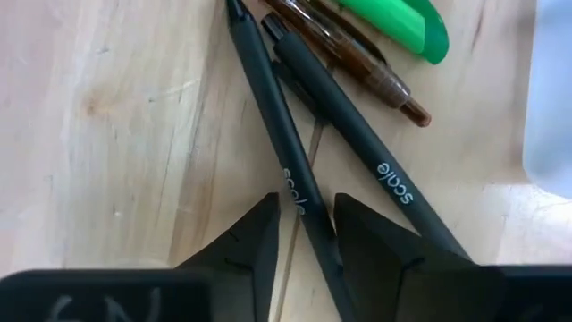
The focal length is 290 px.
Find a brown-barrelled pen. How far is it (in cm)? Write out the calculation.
Position in the image: (358, 62)
Endpoints: (342, 67), (366, 38)
Size in the image = √((366 - 342)² + (67 - 38)²) = 38 px
Real size ≈ 1.2 cm
Depth = focal length × real size / size in the image = 290 × 1.2 / 38 = 9.2 cm
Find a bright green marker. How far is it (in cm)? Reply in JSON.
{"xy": [407, 21], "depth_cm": 9.2}
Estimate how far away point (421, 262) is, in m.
0.060
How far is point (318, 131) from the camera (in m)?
0.100
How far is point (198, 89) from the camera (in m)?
0.091
